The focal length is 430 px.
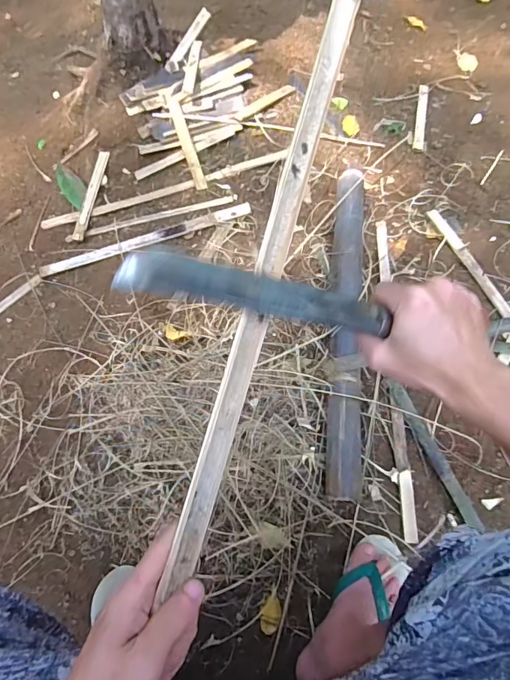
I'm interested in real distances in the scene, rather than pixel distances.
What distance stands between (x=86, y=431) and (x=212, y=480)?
56.8cm

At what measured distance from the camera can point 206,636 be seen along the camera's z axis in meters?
0.676

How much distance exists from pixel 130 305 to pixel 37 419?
303mm

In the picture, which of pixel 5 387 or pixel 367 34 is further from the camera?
pixel 367 34

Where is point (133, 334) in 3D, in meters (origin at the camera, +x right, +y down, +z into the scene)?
(-0.257, -0.010, 0.910)

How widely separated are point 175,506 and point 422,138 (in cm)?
113.4

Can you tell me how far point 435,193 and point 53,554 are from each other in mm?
1166

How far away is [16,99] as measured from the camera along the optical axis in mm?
1215

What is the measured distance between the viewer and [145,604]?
292 millimetres

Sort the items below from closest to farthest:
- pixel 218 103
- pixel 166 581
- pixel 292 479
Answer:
1. pixel 166 581
2. pixel 292 479
3. pixel 218 103

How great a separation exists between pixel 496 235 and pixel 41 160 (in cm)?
112.9

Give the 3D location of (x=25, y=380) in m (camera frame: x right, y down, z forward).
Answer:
(-0.476, 0.086, 0.874)

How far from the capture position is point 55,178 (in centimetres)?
106.8

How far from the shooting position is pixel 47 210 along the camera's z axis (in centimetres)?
104.9

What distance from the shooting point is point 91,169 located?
1078 mm

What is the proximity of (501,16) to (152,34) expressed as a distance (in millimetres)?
1187

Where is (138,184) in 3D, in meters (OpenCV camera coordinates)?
(-0.281, -0.368, 1.062)

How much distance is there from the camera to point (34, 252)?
0.999 meters

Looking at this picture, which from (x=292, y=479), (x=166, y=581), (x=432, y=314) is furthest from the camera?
(x=292, y=479)

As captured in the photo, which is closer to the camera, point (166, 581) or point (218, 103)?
point (166, 581)

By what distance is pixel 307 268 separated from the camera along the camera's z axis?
1.004 metres

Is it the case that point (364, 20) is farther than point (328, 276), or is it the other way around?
point (364, 20)

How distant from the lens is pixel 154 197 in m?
1.035
